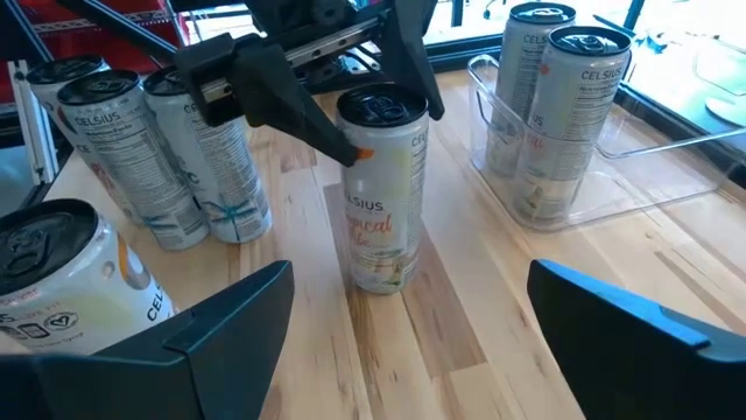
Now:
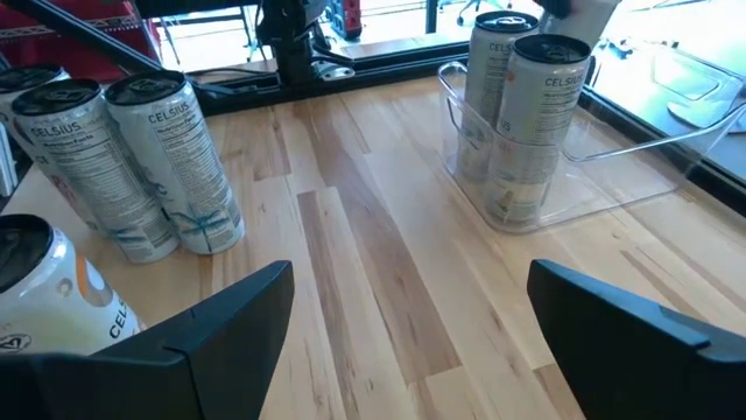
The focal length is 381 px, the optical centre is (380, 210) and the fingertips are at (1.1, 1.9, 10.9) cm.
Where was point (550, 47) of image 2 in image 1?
[588, 39]
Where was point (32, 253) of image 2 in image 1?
[78, 236]
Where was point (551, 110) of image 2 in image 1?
[587, 104]
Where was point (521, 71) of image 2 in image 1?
[556, 64]
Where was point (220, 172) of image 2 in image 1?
[250, 162]
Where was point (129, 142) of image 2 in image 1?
[165, 132]
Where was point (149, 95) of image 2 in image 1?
[185, 85]
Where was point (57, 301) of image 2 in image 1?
[101, 283]
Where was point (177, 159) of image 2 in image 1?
[210, 149]
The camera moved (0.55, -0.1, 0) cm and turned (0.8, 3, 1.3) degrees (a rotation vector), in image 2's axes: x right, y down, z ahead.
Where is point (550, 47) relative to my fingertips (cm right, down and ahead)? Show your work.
Match in image 1: (588, 39)
Lens distortion: small
Corrected for the turn = (588, 39) rotated by (-0.8, -3, -1.3) degrees = (558, 45)
Disparity in x = 558 - 550 = 8 px, too small to triangulate
Estimated depth ~ 27.7 cm
Right of the camera ~ 12.5 cm
Down from the camera ~ -12.0 cm
Offset = (right, down, depth) - fingertips = (12.5, -12.0, 27.7) - (1.1, 1.9, 10.9) = (11.4, -13.9, 16.8) cm
Between the fingers? no
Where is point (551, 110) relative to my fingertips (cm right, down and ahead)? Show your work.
Match in image 1: (587, 104)
Lens distortion: small
Corrected for the turn = (587, 104) rotated by (-0.8, -3, -1.3) degrees = (559, 108)
Disparity in x = 559 - 551 = 8 px, too small to triangulate
Estimated depth ~ 27.8 cm
Right of the camera ~ 12.6 cm
Down from the camera ~ -7.4 cm
Offset = (right, down, depth) - fingertips = (12.6, -7.4, 27.8) - (1.1, 1.9, 10.9) = (11.5, -9.3, 16.9) cm
Between the fingers? no
